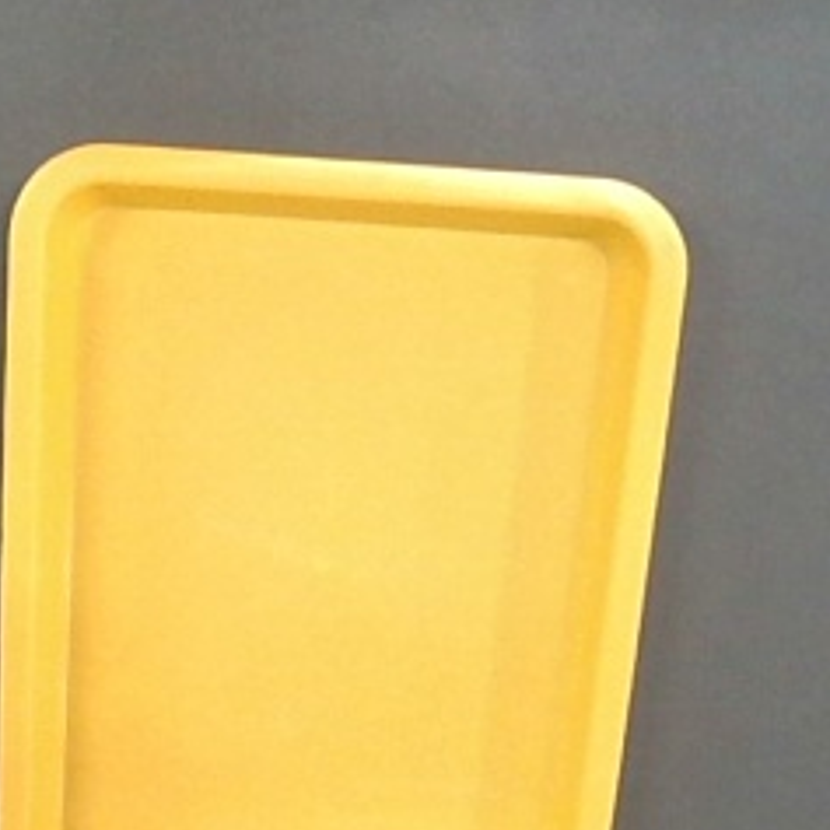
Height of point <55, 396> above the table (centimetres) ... 2
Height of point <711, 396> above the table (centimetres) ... 0
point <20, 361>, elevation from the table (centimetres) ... 3
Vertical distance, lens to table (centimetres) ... 57
